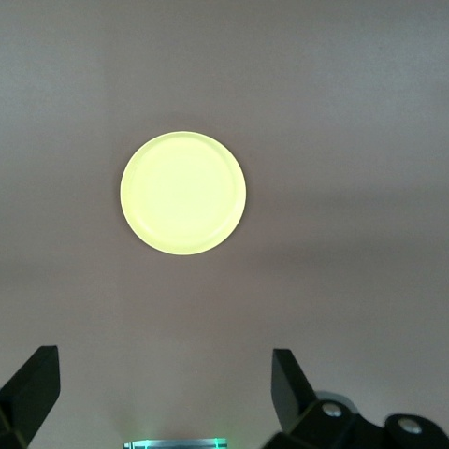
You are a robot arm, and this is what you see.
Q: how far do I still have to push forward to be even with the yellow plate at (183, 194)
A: About 39.6 cm
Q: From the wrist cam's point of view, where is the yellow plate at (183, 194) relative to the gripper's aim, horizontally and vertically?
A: Right by 0.0 cm, up by 6.3 cm
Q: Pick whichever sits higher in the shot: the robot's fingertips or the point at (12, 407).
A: The robot's fingertips
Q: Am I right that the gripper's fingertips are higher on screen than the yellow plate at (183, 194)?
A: No
